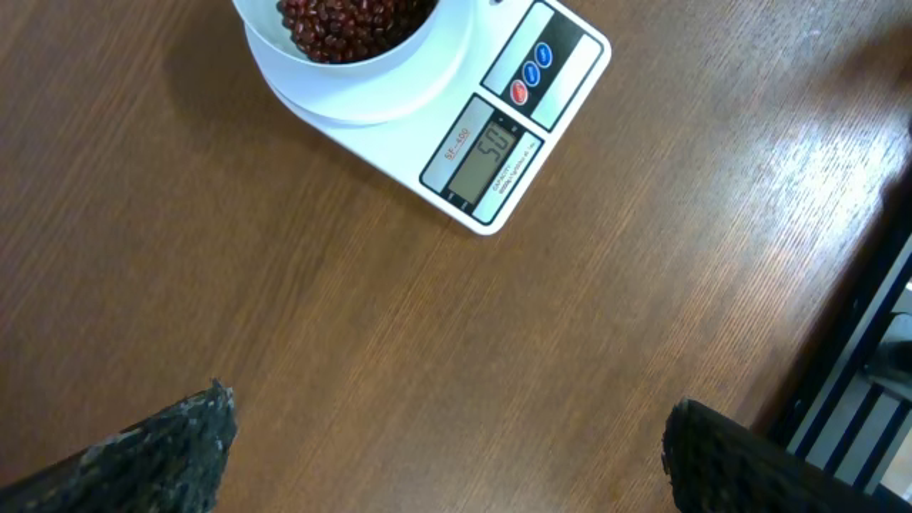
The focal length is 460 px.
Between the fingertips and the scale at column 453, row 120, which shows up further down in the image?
the fingertips

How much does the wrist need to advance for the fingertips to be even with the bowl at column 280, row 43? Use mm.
206 millimetres

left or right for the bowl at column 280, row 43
left

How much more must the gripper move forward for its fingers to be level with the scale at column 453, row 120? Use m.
0.233 metres

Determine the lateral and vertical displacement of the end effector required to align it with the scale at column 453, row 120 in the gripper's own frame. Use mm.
2 millimetres left, then 21 millimetres up

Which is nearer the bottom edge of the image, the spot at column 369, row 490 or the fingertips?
the spot at column 369, row 490

